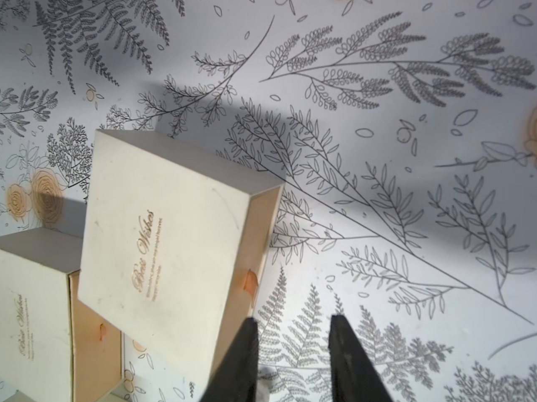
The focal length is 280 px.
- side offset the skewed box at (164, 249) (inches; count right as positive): -2.4
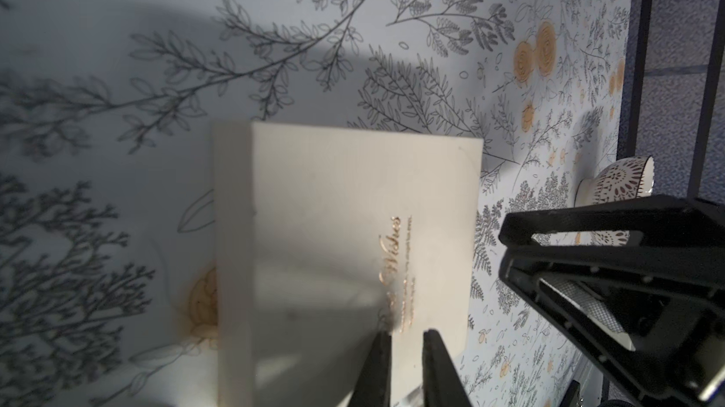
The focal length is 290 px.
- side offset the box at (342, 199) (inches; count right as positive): -0.6
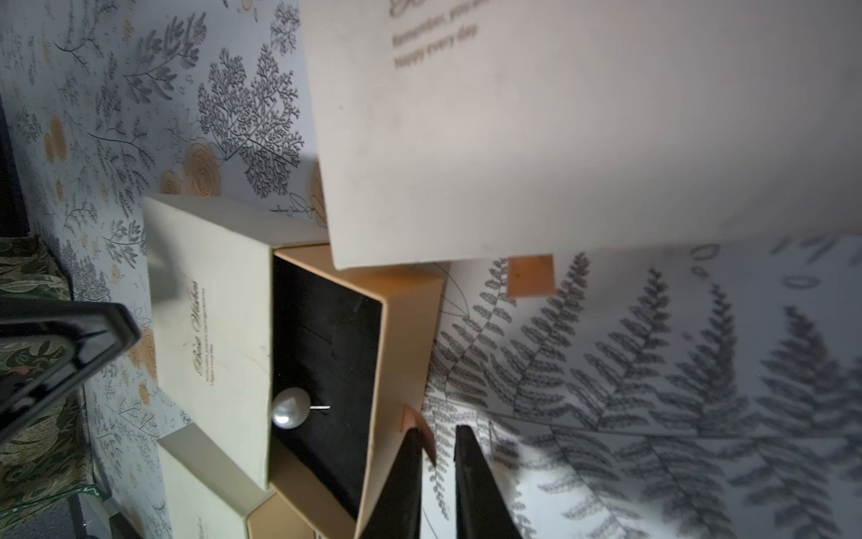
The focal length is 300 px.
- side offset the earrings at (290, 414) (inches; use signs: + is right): -2.2
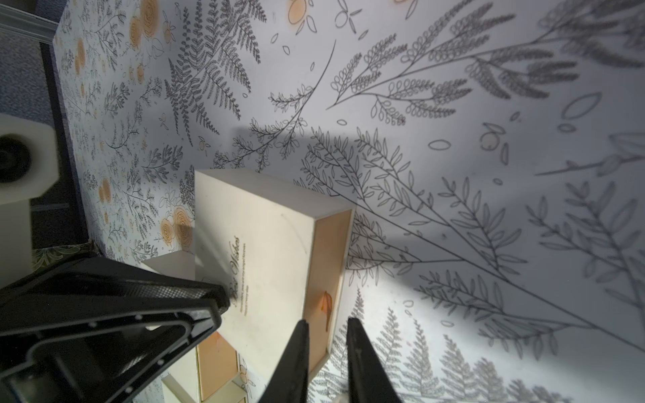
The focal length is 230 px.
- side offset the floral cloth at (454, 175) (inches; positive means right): 2.0
